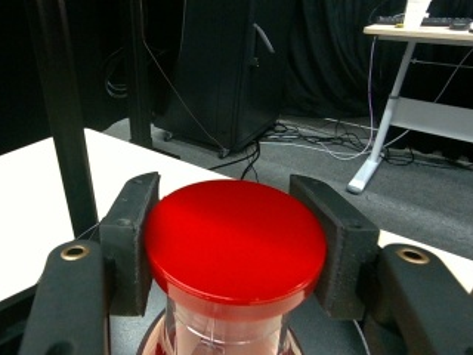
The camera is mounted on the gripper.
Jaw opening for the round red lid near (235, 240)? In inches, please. 1.6 in
